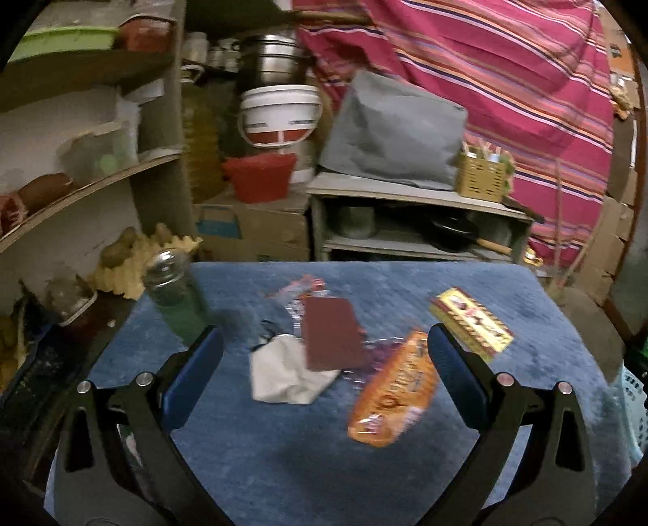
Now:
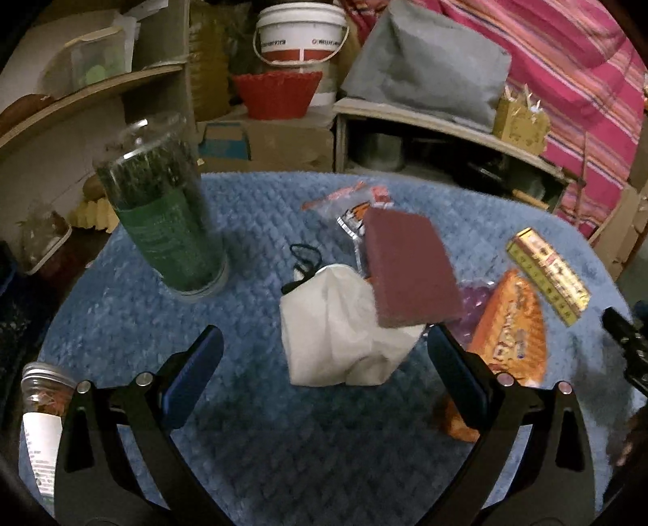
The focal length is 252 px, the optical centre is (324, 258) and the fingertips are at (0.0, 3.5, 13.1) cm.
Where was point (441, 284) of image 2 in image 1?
[348, 345]
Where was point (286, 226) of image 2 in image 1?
[260, 307]
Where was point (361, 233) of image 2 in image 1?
[301, 314]
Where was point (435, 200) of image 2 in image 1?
[370, 278]
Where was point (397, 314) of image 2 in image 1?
[317, 363]
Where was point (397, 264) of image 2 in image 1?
[318, 333]
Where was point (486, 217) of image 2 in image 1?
[416, 285]
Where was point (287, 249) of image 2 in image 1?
[259, 323]
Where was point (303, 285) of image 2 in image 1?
[264, 346]
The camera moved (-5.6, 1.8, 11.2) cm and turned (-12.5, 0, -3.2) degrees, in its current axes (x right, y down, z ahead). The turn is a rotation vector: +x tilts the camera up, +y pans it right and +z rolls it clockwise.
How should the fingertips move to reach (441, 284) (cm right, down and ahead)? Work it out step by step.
Same point in image 1: (348, 345)
Lens distortion: too large to triangulate
Depth by eye ≈ 15.5 cm
Right of the camera ≈ 7.9 cm
Down from the camera ≈ 1.8 cm
Offset = (right, down, depth) - fingertips = (7.9, 1.8, 15.5) - (0.0, 3.5, 13.1) = (7.9, -1.7, 2.4) cm
Would closing now pinch that exact spot? no
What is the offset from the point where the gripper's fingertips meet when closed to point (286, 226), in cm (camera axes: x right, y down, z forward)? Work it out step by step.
Same point in image 1: (260, 307)
Lens distortion: too large to triangulate
Depth by eye ≈ 23.1 cm
Right of the camera = (x - centre x) * depth / focal length = (286 - 324) * 23.1 / 252 = -3.5 cm
Down from the camera = (y - centre y) * depth / focal length = (226 - 258) * 23.1 / 252 = -2.9 cm
Offset = (right, down, depth) - fingertips = (-3.5, -2.9, 23.1) - (0.0, 3.5, 13.1) = (-3.5, -6.4, 10.0) cm
Would closing now pinch that exact spot? no
